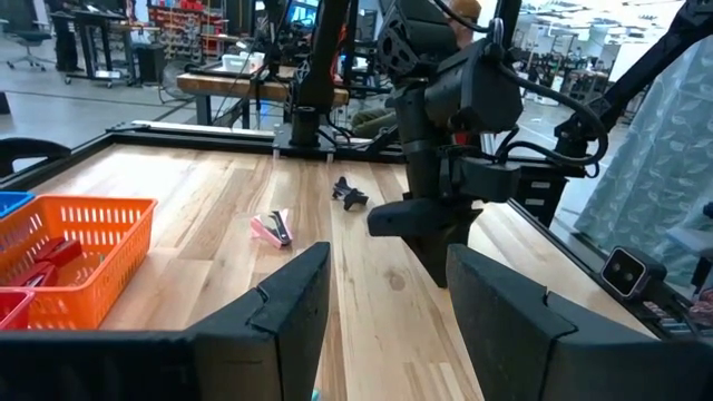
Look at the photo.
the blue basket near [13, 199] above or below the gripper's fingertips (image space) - Above.
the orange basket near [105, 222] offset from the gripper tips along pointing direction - 24.9 centimeters.
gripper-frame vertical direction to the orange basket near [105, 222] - Down.
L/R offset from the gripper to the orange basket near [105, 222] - Left by 27.8 centimeters.
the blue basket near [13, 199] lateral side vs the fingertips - Left.
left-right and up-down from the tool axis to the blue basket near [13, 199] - Left by 34.7 centimeters and down by 6.0 centimeters.
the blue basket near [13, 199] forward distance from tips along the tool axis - 23.0 centimeters.
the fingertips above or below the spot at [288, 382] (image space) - Above.
